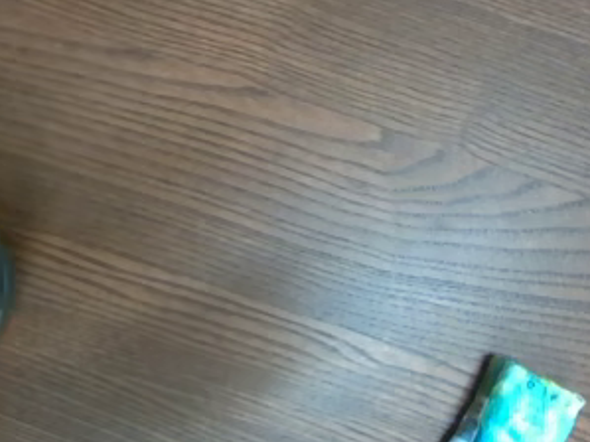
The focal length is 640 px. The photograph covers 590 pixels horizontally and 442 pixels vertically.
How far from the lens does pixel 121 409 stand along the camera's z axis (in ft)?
1.217

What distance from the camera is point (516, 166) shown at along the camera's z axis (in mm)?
398

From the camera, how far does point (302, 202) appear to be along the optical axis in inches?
15.29

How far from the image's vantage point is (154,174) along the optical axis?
385 mm

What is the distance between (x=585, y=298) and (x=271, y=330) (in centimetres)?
19.2

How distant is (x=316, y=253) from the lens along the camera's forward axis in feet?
1.266

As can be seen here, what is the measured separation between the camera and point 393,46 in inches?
15.78

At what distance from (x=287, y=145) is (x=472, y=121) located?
0.374ft

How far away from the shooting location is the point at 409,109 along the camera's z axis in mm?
398

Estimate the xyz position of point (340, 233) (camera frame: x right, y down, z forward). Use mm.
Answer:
(27, 8, 388)

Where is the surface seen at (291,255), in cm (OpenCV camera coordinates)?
(-0.3, 2.1, 38.5)

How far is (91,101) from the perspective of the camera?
0.387 metres

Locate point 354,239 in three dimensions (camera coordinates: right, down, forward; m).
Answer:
(0.035, 0.012, 0.388)

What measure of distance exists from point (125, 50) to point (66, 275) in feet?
0.459

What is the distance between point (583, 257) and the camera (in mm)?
395

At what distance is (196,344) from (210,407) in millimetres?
39

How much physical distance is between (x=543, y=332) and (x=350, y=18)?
0.224 m

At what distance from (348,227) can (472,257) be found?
77 mm
